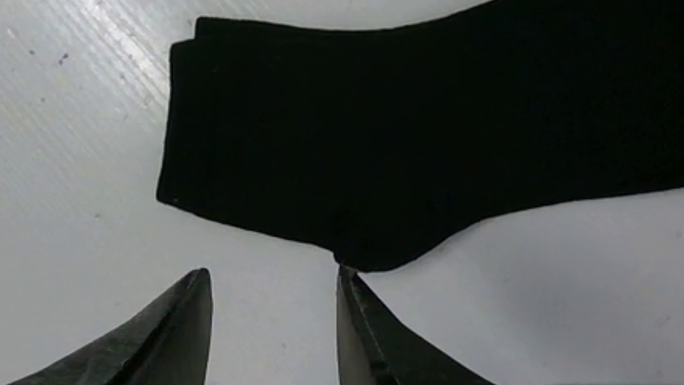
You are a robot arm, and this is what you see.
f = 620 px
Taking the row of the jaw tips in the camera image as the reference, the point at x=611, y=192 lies above it.
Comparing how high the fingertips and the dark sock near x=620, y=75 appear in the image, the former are lower.
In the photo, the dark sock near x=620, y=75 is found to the right of the gripper.
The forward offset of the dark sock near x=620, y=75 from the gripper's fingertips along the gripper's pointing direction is 11.1 centimetres.
